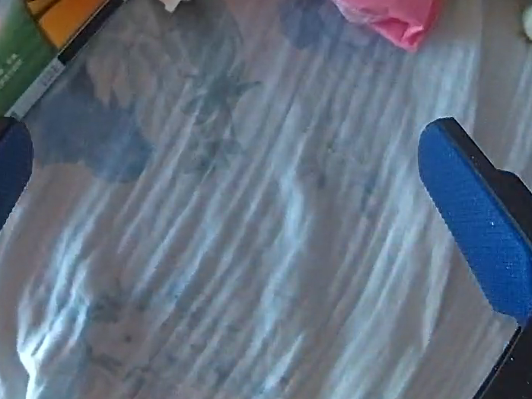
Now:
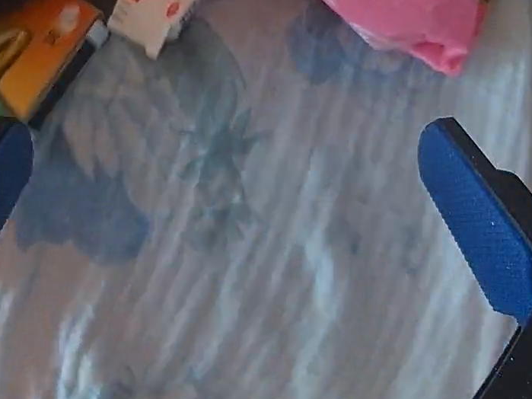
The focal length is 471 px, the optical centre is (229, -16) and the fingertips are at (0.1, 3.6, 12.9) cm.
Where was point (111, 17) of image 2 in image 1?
out of view
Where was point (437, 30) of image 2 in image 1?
[398, 7]
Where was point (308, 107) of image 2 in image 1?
[292, 65]
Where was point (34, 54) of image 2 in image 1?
out of view
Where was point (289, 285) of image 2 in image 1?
[264, 213]
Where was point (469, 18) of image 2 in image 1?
[426, 2]
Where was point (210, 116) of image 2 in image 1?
[211, 65]
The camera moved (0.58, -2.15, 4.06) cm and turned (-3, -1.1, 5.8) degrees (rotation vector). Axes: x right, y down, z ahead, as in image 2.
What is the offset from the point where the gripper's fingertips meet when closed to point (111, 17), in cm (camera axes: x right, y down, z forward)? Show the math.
Match in image 1: out of view, so can't triangulate
Depth by eye ≈ 16.7 cm
Right of the camera = (x - centre x) * depth / focal length = (111 - 229) * 16.7 / 471 = -4.2 cm
Down from the camera = (y - centre y) * depth / focal length = (17 - (-16)) * 16.7 / 471 = 1.2 cm
From the fingertips = (right, down, depth) - fingertips = (-4.2, 1.2, 16.7) - (0.1, 3.6, 12.9) = (-4.3, -2.4, 3.8) cm
If I closed now, would that point be between the fingertips? no
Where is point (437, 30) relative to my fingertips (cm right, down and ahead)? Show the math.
Match in image 1: (398, 7)
Lens distortion: noticeable, but triangulation still works here
Corrected for the turn = (398, 7) rotated by (3, 1.1, -5.8) degrees = (408, -35)
Parallax in y = -35 - 30 = -65 px
Pixels from centre = -35 - (-16) = -19 px
Depth = (focal length * move down - pixels from centre * move ahead) / parallax = (471 * (-2.15) - (-19) * 4.06) / (-65) = (-1012.65 - (-77.14)) / (-65) = -935.51 / (-65) = 14.4 cm
Right of the camera ≈ 6.8 cm
Down from the camera ≈ 1.5 cm
From the fingertips = (right, down, depth) - fingertips = (6.8, 1.5, 14.4) - (0.1, 3.6, 12.9) = (6.7, -2.1, 1.5) cm
If I closed now, would that point be between the fingertips? no
